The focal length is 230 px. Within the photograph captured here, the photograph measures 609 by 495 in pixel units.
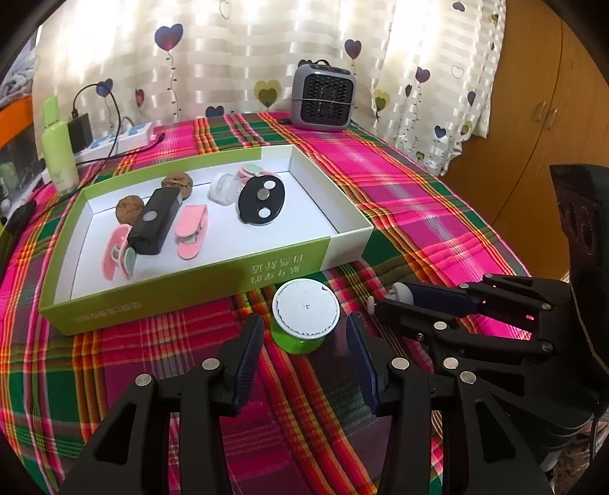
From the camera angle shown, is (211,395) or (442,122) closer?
(211,395)

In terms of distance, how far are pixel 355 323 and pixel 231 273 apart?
0.07 meters

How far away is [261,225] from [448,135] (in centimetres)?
85.6

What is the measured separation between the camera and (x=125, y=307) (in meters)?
0.11

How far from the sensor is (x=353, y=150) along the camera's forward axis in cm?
35.1

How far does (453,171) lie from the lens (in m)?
0.81

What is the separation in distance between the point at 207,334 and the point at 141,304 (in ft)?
0.14

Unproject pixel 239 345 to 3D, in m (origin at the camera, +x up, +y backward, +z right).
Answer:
(-0.035, -0.089, -0.027)

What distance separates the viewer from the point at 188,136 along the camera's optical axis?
328mm

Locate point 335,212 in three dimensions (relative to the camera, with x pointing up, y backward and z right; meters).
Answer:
(0.040, -0.197, 0.027)

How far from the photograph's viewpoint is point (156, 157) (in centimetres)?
26.6

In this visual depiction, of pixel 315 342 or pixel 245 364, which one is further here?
pixel 315 342

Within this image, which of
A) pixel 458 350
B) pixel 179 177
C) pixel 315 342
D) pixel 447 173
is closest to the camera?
pixel 458 350

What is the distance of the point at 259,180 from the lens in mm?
194

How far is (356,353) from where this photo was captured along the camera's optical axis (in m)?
0.10

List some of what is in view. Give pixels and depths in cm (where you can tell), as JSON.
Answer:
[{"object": "green-and-white box", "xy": [190, 284], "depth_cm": 11.8}, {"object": "green bottle", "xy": [57, 152]}, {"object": "small grey heater", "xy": [324, 101], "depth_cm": 34.9}]

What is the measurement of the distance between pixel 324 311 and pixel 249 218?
0.11 metres

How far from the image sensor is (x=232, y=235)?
18.1cm
